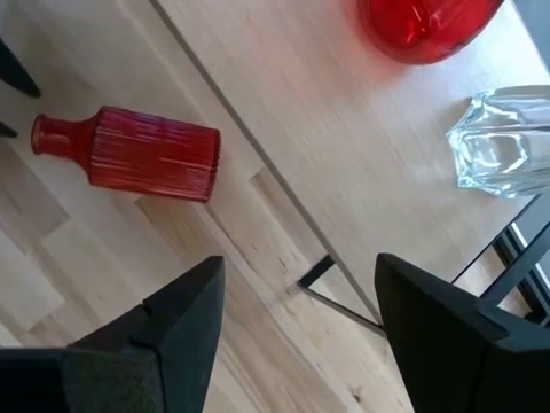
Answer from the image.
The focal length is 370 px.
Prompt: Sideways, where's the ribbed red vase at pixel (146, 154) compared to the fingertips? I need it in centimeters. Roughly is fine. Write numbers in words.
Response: Nine centimetres to the left.

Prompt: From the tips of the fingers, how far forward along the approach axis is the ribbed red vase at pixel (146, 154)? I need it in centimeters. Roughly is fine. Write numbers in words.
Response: Fifteen centimetres.

